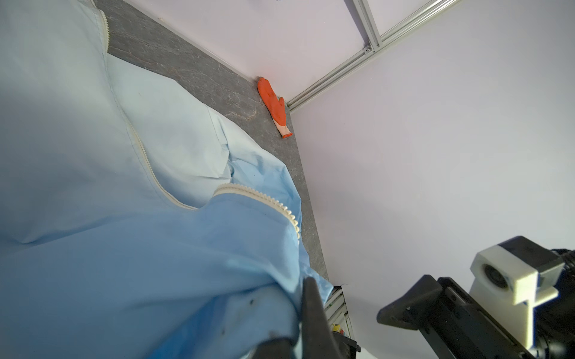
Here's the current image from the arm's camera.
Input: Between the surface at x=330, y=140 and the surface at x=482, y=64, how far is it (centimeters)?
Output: 47.7
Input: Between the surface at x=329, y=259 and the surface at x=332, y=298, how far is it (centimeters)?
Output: 13.0
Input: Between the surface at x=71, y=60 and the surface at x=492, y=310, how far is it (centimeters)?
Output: 51.6
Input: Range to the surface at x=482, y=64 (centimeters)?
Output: 56.8
